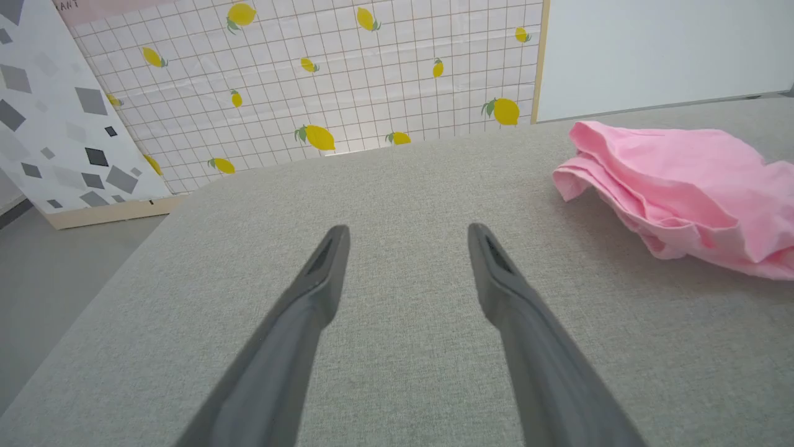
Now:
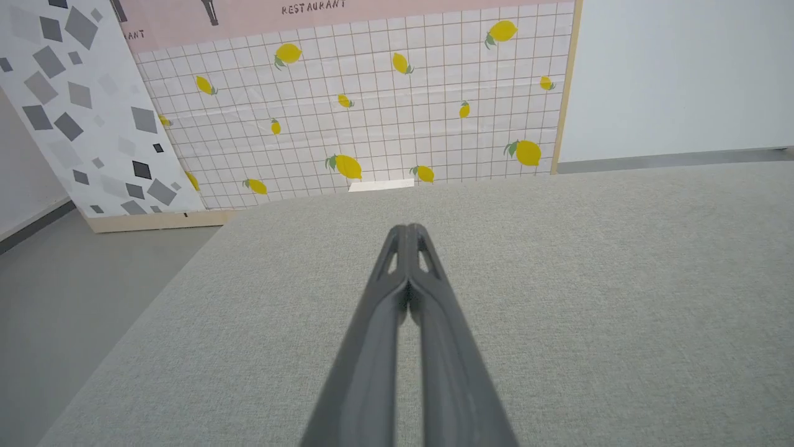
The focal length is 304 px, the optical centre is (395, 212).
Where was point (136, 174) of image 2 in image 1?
[91, 162]
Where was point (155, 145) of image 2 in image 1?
[107, 128]
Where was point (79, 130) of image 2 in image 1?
[21, 118]
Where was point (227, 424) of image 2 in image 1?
[178, 412]
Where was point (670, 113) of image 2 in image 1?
[646, 64]
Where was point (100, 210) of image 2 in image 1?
[58, 204]
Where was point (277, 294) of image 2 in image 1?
[235, 266]
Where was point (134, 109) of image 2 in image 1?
[78, 90]
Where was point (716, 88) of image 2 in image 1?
[691, 36]
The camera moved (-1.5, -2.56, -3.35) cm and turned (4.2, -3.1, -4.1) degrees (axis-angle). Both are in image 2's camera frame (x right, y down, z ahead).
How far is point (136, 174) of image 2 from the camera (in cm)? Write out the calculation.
In image 1: (91, 162)
Lens distortion: too large to triangulate
Depth by eye: about 107.7 cm
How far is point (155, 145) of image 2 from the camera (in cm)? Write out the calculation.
In image 1: (107, 128)
Lens distortion: too large to triangulate
Depth by eye: about 100.9 cm
